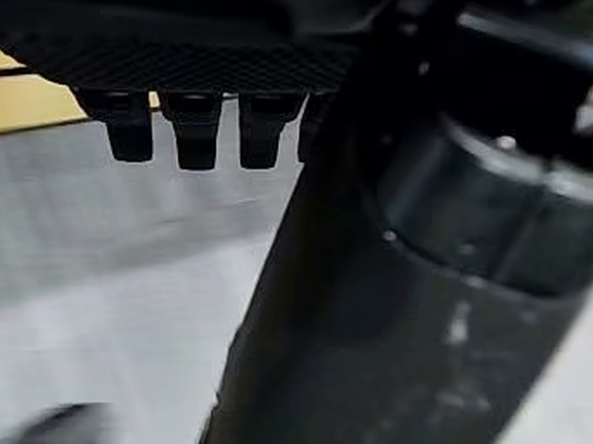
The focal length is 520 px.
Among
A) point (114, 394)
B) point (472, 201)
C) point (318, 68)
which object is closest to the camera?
point (472, 201)

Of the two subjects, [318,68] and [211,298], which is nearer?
[318,68]

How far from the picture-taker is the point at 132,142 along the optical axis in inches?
5.24

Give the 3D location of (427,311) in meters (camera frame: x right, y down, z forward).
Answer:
(0.013, 0.009, 0.054)

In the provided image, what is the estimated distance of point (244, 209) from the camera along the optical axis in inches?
31.47

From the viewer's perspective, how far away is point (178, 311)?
0.693 metres

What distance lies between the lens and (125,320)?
655mm

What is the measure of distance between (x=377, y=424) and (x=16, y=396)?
629mm

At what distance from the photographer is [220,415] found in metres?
0.074

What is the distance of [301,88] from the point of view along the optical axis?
0.262 ft

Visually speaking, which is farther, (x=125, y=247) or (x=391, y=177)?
(x=125, y=247)

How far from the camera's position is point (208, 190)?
777 millimetres

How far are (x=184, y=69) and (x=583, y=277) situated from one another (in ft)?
0.180

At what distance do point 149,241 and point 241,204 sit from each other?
0.159 m

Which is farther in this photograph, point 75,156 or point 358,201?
point 75,156

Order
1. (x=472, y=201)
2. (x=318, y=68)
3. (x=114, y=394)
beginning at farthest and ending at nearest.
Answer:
(x=114, y=394)
(x=318, y=68)
(x=472, y=201)

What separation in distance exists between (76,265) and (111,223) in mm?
74

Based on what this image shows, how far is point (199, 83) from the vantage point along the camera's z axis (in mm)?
79

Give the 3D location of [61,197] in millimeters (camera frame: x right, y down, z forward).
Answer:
(-311, -32, 665)

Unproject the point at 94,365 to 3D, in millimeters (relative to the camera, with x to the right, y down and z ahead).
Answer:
(-248, 177, 618)

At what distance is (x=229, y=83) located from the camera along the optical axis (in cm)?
7.9
